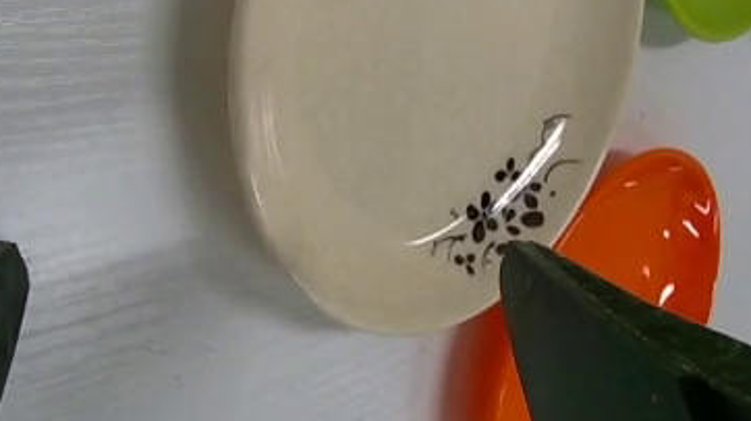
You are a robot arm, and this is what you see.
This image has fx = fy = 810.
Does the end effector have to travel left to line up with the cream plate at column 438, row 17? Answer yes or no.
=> No.
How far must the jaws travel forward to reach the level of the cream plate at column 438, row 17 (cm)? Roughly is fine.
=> About 8 cm.
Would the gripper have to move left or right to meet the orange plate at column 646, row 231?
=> Right.
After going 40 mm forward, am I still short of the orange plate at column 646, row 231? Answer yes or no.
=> Yes.
